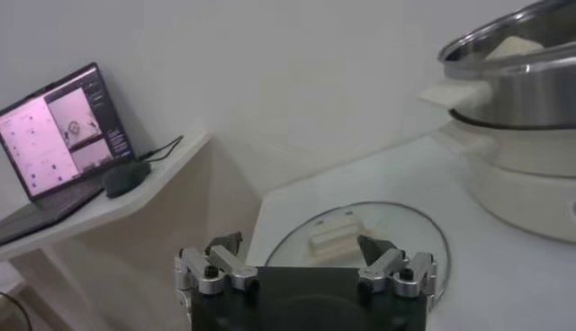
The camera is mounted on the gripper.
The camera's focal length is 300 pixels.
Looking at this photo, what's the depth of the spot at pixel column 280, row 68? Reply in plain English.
Roughly 0.659 m.

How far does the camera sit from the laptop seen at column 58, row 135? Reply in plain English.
0.723 m, roughly.

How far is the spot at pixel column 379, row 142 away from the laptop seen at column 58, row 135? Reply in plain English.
0.786 m

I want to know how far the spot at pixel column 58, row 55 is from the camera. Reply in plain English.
That's 0.692 m.

